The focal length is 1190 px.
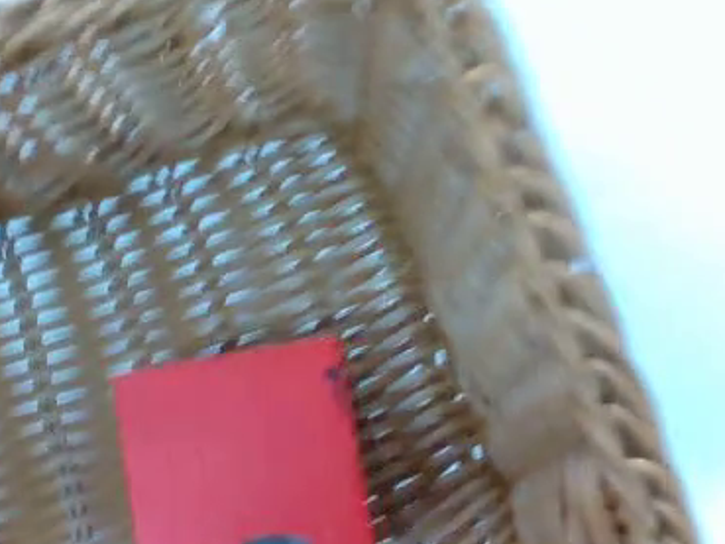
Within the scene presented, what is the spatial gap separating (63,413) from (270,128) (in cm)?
12.6

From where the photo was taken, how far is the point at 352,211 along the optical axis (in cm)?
43.7

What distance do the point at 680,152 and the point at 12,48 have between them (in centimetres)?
28.3

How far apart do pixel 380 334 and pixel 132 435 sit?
0.491ft

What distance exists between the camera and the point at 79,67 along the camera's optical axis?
0.349 m

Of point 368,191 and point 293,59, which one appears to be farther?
point 368,191

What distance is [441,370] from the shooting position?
1.365 ft

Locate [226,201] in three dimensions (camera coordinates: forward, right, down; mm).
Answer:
(439, -50, -26)

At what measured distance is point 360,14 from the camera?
0.360 m

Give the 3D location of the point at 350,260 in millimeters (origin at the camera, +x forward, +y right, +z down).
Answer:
(433, -4, -4)

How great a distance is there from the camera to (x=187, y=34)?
0.353 meters

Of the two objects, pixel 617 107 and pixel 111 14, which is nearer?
pixel 111 14

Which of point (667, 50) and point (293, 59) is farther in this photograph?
point (667, 50)

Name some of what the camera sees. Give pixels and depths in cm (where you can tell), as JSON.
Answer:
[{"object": "cube", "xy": [240, 466], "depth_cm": 28.8}, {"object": "basket", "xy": [553, 376]}]

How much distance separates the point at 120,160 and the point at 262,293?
2.75 inches

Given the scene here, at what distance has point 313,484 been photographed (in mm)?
288

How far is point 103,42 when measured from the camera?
1.126ft

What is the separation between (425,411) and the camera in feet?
1.360
